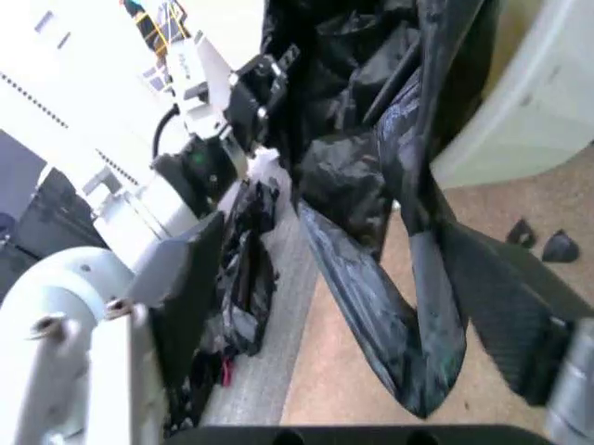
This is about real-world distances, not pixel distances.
The estimated distance from the point at (x=262, y=84) to the point at (x=293, y=409) is 62.9 cm.
The point at (x=262, y=84) is at a depth of 27.0 cm.
From the viewpoint, the point at (x=235, y=262) is farther than the point at (x=368, y=285) by approximately 79.2 cm.
The distance from the camera to the point at (x=460, y=411) minus the distance to the point at (x=191, y=105) comes out to 20.9 cm.
